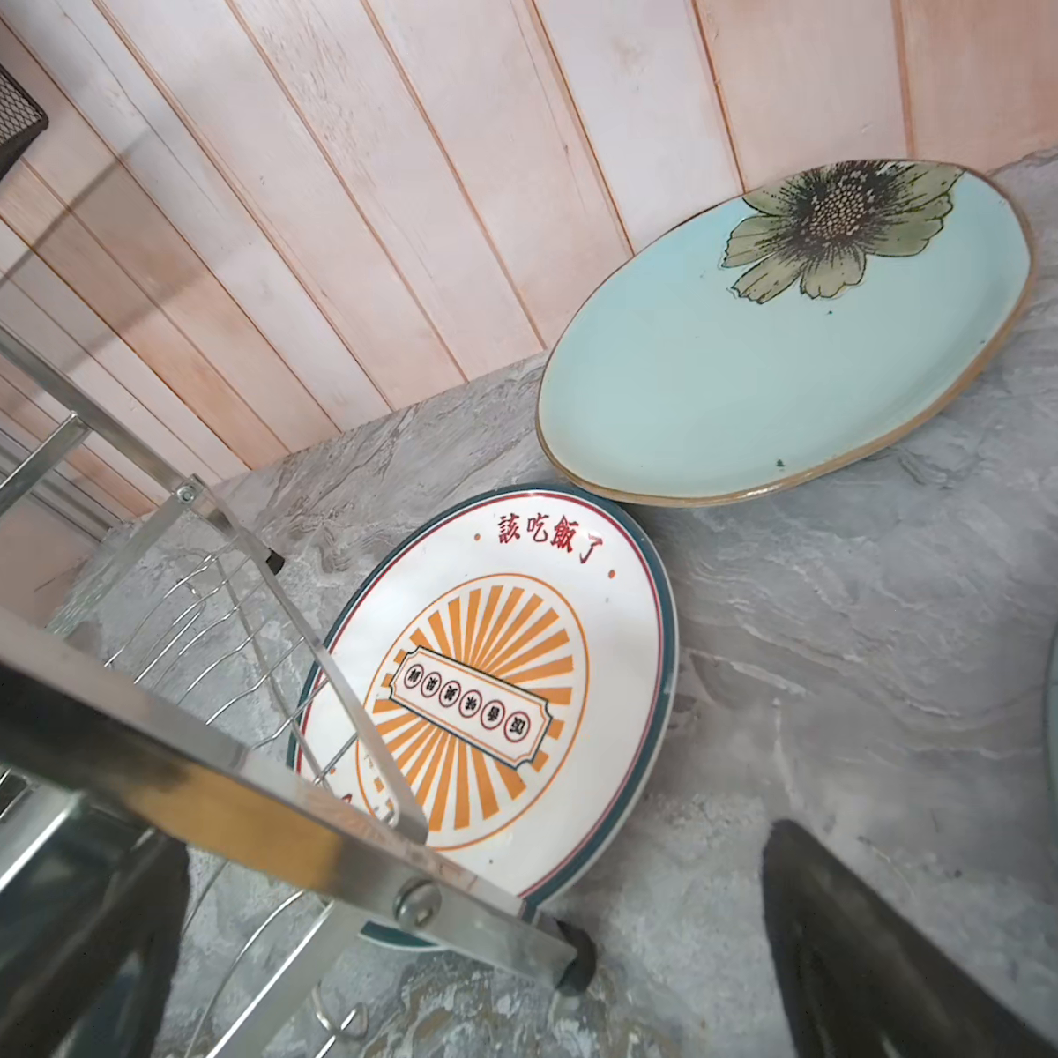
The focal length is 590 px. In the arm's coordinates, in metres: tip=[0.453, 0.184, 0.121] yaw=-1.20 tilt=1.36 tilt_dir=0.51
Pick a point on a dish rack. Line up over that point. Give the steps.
Dish rack: at (217, 791)
Spot straight below the gripper: (689, 1000)
Gap right in the picture ≈ -0.027 m
Gap up in the picture ≈ 0.005 m
Picture right, in the arm's axes = (cos(yaw), sin(yaw)) = (cos(-1.20), sin(-1.20)) = (0.362, -0.932)
Picture up, in the arm's axes = (-sin(yaw), cos(yaw)) = (0.932, 0.362)
Move = gap right × picture right + gap up × picture up = -0.027 × (0.362, -0.932) + 0.005 × (0.932, 0.362) = (-0.005, 0.027) m
Goal = tip + move = (0.453, 0.184) + (-0.005, 0.027) = (0.448, 0.211) m
Distance to move = √((-0.005)² + 0.027²) = 0.027 m
Lined up to begin with (within 0.02 m)? 0.027 ≥ 0.02, so no
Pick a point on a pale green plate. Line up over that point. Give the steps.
Pale green plate: at (746, 365)
Spot straight below the gripper: (689, 1000)
Gap right in the picture ≈ 0.093 m
Gap up in the picture ≈ 0.215 m
Picture right, in the arm's axes = (cos(yaw), sin(yaw)) = (cos(-1.20), sin(-1.20)) = (0.362, -0.932)
Picture up, in the arm's axes = (-sin(yaw), cos(yaw)) = (0.932, 0.362)
Move = gap right × picture right + gap up × picture up = 0.093 × (0.362, -0.932) + 0.215 × (0.932, 0.362) = (0.234, -0.009) m
Goal = tip + move = (0.453, 0.184) + (0.234, -0.009) = (0.687, 0.175) m
Distance to move = √(0.234² + (-0.009)²) = 0.234 m
Lined up to begin with (within 0.02 m)? 0.234 ≥ 0.02, so no
